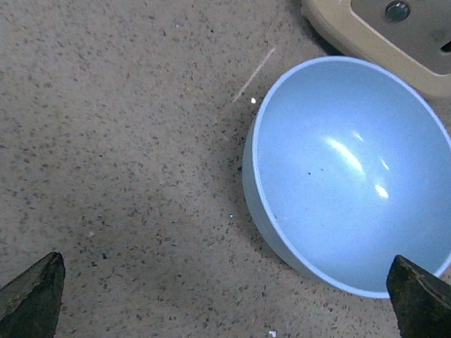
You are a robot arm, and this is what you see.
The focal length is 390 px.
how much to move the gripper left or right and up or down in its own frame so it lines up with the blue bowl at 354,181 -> Right 10.7 cm, down 5.4 cm
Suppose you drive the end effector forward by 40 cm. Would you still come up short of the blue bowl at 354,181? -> No
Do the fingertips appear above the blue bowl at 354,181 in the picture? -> No
